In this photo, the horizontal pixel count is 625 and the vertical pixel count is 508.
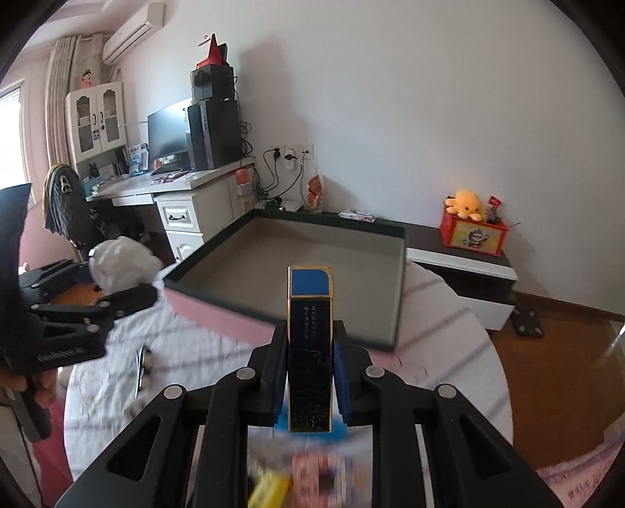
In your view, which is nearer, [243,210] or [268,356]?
[268,356]

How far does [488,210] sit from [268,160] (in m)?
1.249

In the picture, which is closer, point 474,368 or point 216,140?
point 474,368

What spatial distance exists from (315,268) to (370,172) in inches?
47.45

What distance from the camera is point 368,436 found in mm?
163

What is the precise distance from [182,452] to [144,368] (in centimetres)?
23.0

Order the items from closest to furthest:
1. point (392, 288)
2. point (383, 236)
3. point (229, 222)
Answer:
point (392, 288) → point (383, 236) → point (229, 222)

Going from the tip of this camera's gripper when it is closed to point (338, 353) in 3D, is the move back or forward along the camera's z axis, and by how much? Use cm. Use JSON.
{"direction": "back", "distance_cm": 4.2}

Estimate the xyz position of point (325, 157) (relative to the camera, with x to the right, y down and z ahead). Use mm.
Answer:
(96, -590, 1192)

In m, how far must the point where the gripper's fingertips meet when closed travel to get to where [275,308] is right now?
0.172

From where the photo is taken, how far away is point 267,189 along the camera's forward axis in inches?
54.99

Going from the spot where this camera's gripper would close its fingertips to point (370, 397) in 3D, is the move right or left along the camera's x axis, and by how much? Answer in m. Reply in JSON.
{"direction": "right", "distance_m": 0.019}

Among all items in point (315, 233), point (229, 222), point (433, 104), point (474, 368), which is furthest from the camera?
point (229, 222)

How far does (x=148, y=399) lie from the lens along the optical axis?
184 mm

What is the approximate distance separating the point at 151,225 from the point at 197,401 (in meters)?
2.595

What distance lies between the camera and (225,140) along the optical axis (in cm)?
109.0

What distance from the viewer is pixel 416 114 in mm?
911

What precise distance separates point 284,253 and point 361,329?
0.645ft

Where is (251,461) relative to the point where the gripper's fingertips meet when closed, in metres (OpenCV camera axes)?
(-0.047, 0.121, 0.016)

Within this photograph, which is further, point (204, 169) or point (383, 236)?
point (204, 169)

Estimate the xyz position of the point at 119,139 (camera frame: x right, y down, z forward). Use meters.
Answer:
(-1.763, -1.200, 1.491)

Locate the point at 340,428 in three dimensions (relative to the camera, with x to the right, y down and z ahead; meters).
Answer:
(0.026, 0.130, 0.162)

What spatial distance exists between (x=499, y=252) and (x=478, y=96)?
795 mm

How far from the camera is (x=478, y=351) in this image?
0.216 meters

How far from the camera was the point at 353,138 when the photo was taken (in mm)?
1089

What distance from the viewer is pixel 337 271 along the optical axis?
357mm

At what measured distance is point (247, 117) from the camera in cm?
118.5
